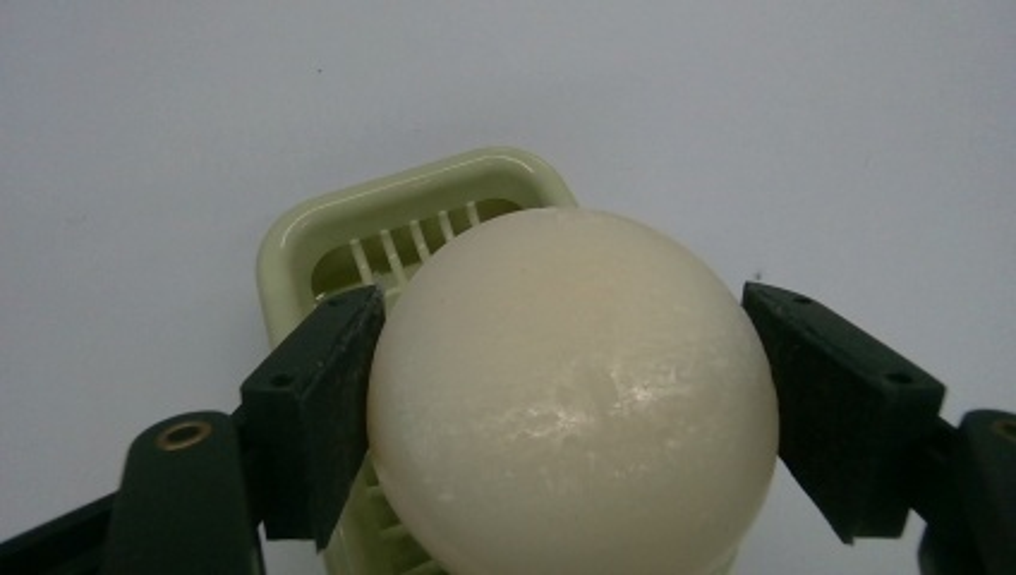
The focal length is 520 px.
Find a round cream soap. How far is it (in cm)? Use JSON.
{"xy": [573, 398], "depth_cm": 7.0}
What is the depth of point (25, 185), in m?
0.174
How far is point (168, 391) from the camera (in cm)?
14.7
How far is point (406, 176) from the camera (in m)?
0.144
